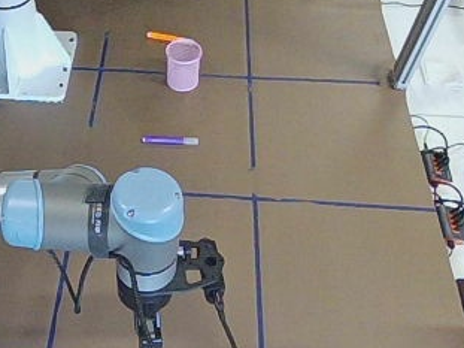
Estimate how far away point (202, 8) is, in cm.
163.8
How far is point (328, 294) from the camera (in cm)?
110.1
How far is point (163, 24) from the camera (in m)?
1.593
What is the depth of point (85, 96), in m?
1.424
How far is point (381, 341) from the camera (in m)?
1.046
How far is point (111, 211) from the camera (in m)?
0.576
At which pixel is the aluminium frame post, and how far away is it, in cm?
(400, 76), 141.0 cm
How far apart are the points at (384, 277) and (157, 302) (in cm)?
63.6
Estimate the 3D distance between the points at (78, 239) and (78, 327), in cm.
51.8
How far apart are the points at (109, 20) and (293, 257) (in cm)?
89.7
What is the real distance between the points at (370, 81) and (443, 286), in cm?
60.1
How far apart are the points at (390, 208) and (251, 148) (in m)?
0.338
